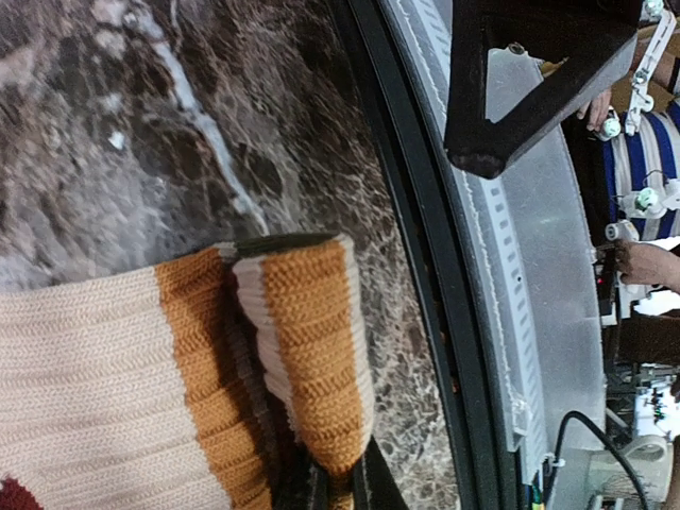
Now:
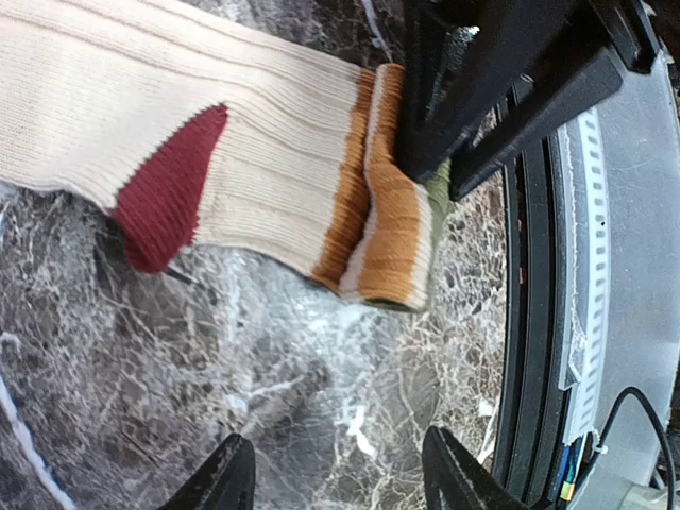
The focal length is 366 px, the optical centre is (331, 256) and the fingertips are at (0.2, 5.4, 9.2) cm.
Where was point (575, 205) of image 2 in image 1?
[493, 283]
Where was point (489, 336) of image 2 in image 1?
[436, 464]
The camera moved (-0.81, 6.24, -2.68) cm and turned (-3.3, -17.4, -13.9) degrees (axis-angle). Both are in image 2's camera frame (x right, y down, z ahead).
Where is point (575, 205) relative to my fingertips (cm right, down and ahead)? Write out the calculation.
Same point in image 1: (493, 283)
Lens distortion: too large to triangulate
Depth: about 18.1 cm
Right of the camera: about 14.4 cm
Down from the camera: about -3.0 cm
Offset = (right, down, depth) - fingertips = (14.4, -3.0, 18.1) - (0.2, 5.4, 9.2) = (14.2, -8.4, 8.9) cm
If I closed now, would that point be between the fingertips? no
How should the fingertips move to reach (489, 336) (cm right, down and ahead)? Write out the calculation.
Same point in image 1: (436, 464)
Lens distortion: too large to triangulate
Depth: about 15.6 cm
Right of the camera: about 7.3 cm
Down from the camera: about 3.7 cm
Offset = (right, down, depth) - fingertips = (7.3, 3.7, 15.6) - (0.2, 5.4, 9.2) = (7.1, -1.7, 6.4) cm
If I closed now, would that point be between the fingertips? no
